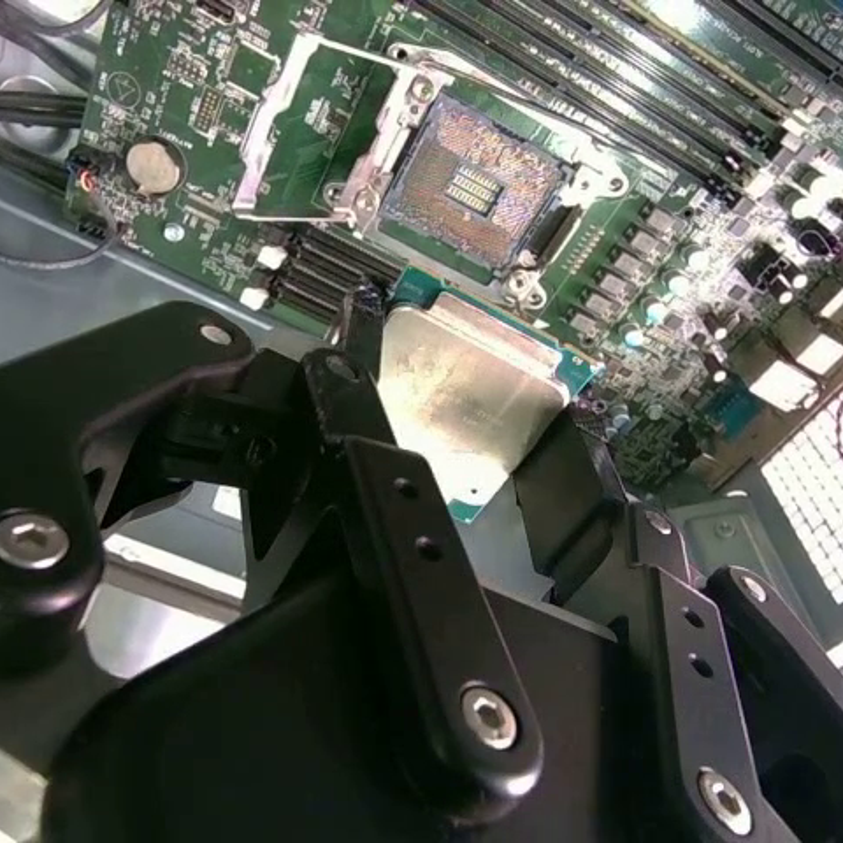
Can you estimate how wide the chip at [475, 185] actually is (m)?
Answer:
about 0.056 m
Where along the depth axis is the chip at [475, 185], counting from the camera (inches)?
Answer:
about 10.5 in
